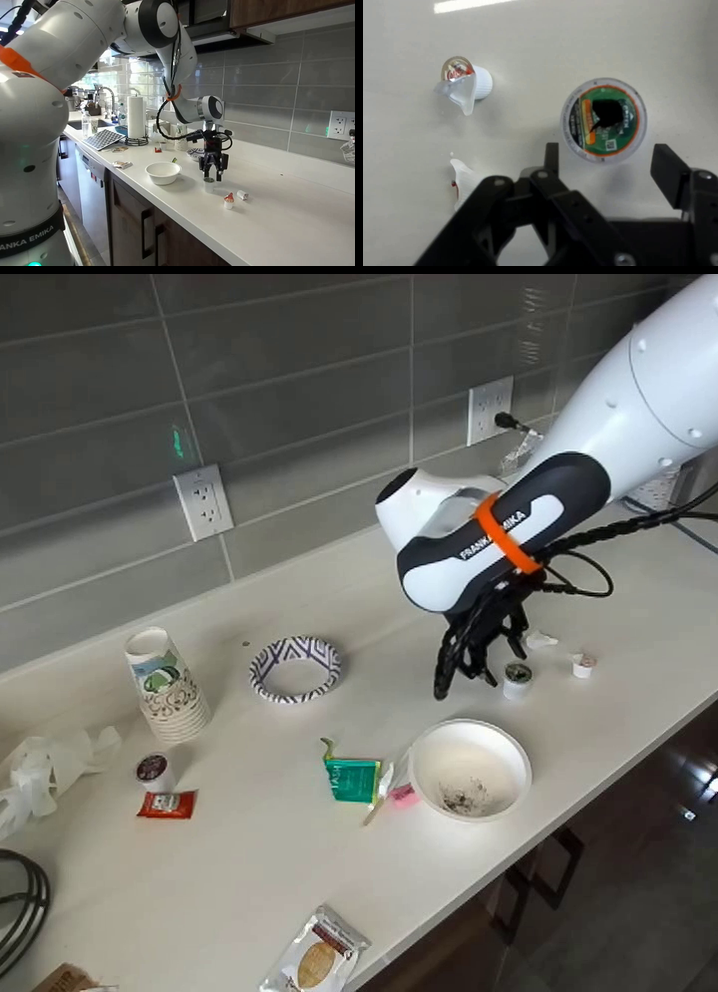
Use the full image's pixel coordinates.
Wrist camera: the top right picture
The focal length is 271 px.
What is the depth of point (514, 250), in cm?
22.3
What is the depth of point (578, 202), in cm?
9.6
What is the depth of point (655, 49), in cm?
18.6
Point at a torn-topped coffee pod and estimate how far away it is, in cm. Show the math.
Pixel: (607, 133)
Edge pixels: (560, 120), (647, 120)
Apparent span = 647 - 560 = 87 px
True span ≈ 4.8 cm
Distance = focal length · true span / apparent span = 271 · 4.8 / 87 = 15.0 cm
